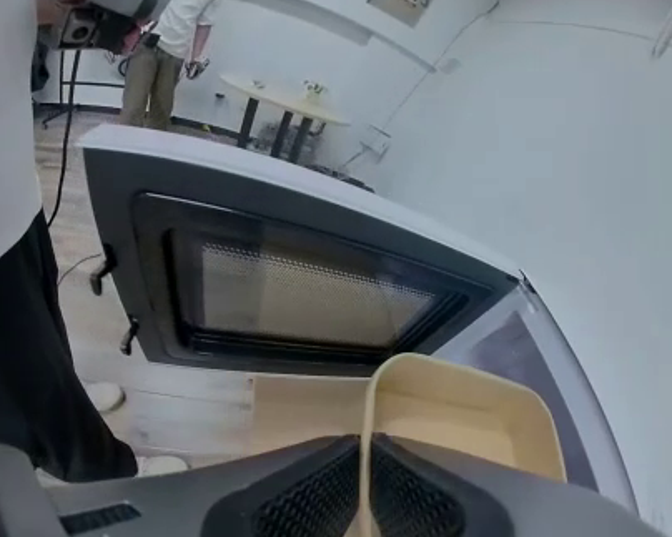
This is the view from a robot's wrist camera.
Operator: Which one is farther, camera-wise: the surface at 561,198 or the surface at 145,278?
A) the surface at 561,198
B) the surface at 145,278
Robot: A)
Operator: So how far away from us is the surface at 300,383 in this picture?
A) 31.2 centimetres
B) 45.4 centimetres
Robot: A)
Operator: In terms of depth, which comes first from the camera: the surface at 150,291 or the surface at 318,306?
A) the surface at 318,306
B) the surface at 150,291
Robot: B)
